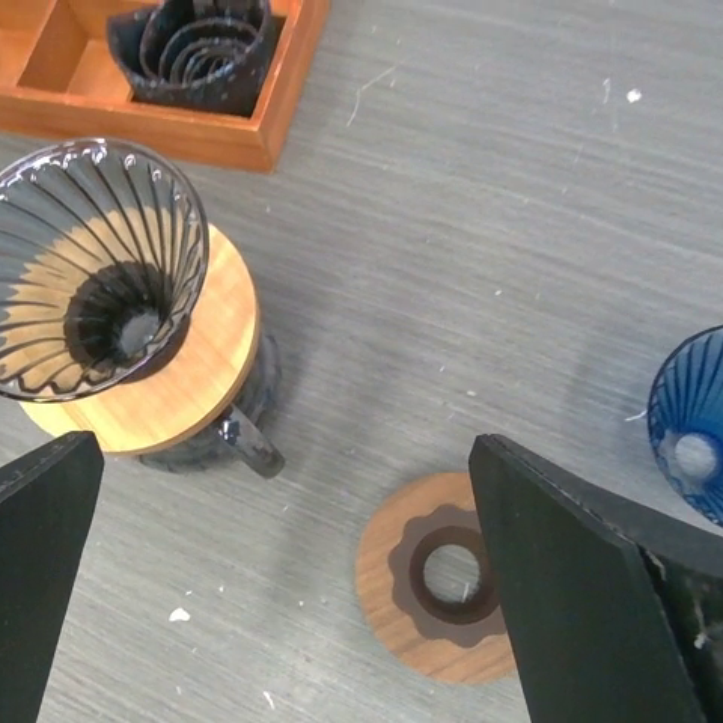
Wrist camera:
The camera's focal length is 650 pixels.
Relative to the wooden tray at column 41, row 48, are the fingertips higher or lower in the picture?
lower
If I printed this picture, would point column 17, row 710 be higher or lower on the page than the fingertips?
lower
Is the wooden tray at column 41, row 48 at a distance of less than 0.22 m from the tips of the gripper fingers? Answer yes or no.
no
